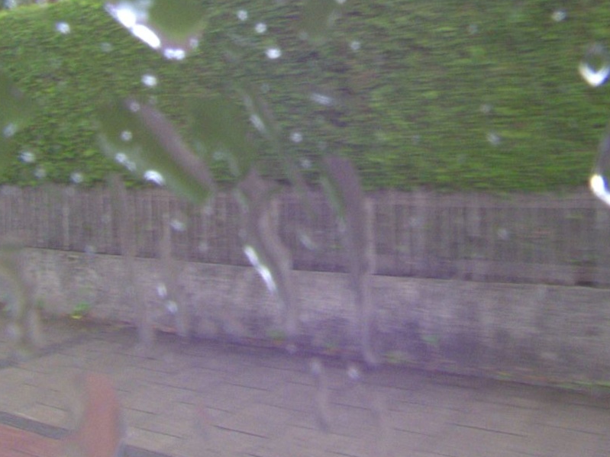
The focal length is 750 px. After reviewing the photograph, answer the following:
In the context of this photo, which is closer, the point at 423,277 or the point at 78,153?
the point at 423,277

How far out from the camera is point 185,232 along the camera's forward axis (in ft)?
18.7

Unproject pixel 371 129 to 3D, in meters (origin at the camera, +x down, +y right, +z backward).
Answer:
(-0.61, 0.43, -4.74)

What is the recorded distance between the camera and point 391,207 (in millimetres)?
4788

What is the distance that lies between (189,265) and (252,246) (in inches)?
20.7

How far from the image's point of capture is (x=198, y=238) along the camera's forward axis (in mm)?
5607

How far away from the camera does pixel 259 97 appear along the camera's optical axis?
5167mm

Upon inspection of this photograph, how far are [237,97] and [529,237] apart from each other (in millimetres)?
2186

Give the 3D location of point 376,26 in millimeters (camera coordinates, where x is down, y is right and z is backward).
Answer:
(-1235, 453, -4661)

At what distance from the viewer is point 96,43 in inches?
236

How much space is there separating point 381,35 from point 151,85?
6.29ft

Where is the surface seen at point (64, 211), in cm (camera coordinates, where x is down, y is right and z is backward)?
(-14, -206, -646)

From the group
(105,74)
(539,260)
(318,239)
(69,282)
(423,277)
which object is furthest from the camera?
(69,282)

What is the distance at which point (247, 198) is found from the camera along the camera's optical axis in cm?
540

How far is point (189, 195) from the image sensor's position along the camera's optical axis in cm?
566

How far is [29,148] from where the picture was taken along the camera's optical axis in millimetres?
6524

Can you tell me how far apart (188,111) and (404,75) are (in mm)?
1700

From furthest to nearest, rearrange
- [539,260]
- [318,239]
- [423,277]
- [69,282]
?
[69,282], [318,239], [423,277], [539,260]

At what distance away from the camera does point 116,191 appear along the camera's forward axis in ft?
19.7

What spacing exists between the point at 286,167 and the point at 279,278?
2.43 feet

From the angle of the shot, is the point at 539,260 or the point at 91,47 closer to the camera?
the point at 539,260

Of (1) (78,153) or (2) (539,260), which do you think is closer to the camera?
(2) (539,260)

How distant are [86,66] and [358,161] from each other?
8.50ft
